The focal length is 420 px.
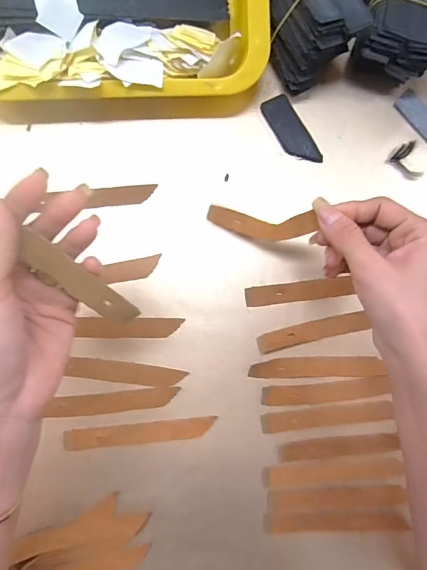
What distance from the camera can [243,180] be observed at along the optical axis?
1.214ft

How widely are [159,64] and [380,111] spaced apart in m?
0.199

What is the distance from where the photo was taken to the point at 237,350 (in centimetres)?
36.1

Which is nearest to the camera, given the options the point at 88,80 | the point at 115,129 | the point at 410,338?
the point at 410,338

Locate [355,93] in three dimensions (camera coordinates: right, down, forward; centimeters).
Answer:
(12.8, -17.2, 37.8)

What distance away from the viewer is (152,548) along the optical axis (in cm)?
34.7

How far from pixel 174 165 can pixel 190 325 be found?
5.47 inches

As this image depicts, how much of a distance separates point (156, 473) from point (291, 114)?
330 millimetres

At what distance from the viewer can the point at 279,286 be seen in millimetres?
364

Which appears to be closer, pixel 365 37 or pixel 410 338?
pixel 410 338

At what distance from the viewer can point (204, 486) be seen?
1.156 feet

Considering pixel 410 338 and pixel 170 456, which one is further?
pixel 170 456

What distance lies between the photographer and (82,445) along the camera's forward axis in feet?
1.144

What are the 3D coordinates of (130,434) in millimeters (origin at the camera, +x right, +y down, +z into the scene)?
(-70, 126, 353)

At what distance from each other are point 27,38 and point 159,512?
1.306ft

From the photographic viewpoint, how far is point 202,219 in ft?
1.200

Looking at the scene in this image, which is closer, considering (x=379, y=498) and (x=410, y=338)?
(x=410, y=338)

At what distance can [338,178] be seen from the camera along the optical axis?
37.4cm

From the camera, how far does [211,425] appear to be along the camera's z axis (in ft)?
1.165

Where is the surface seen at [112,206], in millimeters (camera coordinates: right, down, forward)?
(-86, -67, 358)

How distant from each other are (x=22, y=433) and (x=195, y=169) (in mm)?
244

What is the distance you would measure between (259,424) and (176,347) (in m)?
0.096

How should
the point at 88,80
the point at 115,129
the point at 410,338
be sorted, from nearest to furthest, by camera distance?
the point at 410,338, the point at 88,80, the point at 115,129
